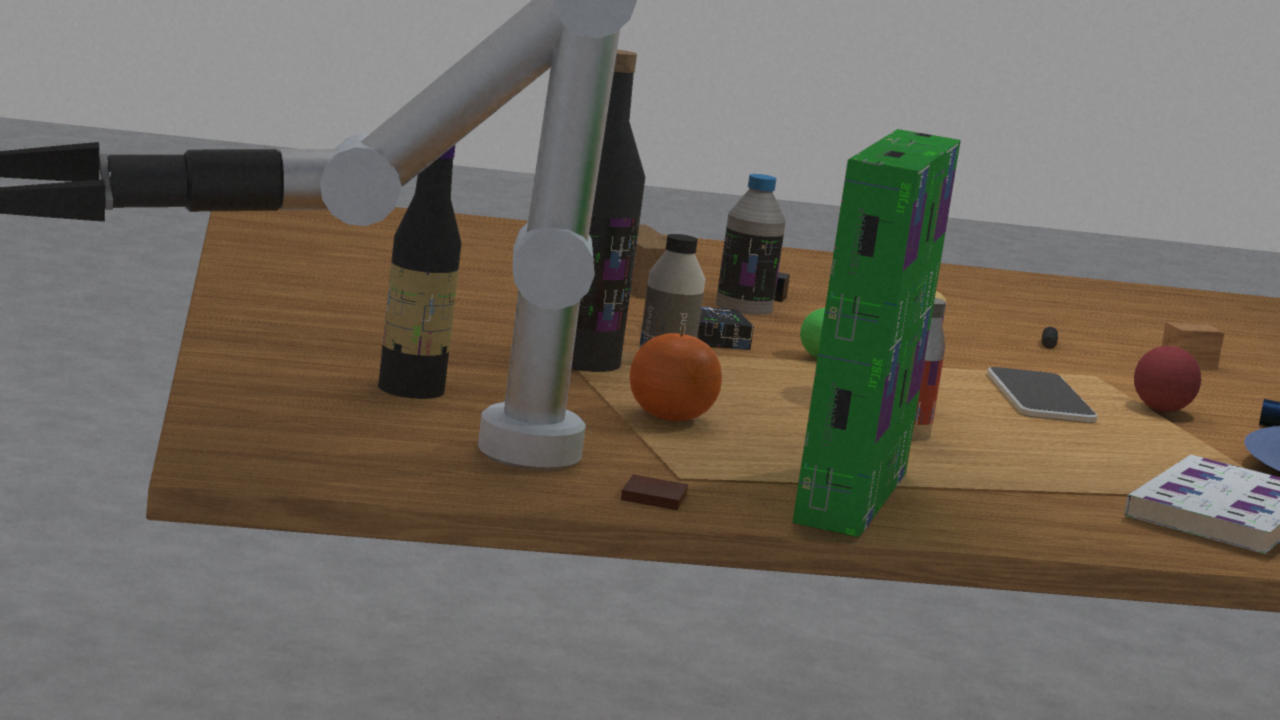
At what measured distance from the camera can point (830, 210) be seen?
6.83 meters

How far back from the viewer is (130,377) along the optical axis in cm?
431.2

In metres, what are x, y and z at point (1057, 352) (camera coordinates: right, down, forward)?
(0.458, -0.008, 2.663)

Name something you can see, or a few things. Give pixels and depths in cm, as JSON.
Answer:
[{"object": "phone", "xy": [1041, 395], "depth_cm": 242.0}, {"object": "box", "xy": [875, 329], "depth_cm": 188.4}]

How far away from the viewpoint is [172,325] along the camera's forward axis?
4.70m

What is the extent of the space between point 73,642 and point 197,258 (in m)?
2.24

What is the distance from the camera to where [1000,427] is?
7.581 feet

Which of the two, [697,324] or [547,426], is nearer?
[547,426]

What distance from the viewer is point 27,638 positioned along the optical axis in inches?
122.29

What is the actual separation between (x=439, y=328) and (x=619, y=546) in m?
0.35

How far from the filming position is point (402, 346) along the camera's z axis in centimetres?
214.1

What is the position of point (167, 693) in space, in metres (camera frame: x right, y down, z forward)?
(-0.583, 0.411, 2.996)

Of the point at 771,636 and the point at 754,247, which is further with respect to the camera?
the point at 771,636

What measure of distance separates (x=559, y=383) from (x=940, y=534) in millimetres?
334

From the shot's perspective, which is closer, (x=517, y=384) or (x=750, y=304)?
(x=517, y=384)

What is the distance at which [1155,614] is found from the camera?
3782 mm

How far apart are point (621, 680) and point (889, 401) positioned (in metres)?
1.37

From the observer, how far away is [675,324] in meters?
2.35
